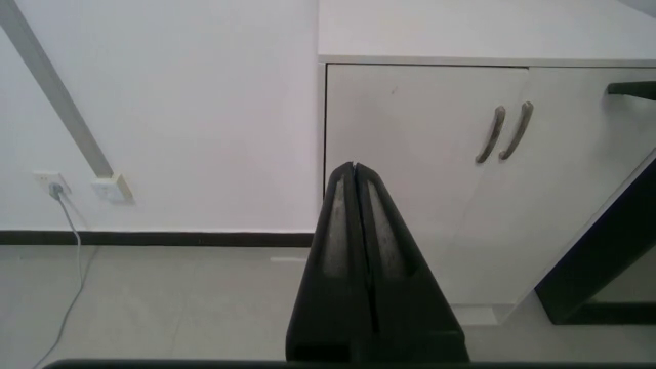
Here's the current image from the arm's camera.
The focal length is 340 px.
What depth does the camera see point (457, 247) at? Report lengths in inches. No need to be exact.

28in

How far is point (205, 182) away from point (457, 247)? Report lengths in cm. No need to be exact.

71cm

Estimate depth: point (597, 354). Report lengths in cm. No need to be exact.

101cm

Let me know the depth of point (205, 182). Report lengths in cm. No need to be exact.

99cm

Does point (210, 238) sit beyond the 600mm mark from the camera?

Yes

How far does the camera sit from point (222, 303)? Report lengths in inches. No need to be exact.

42in

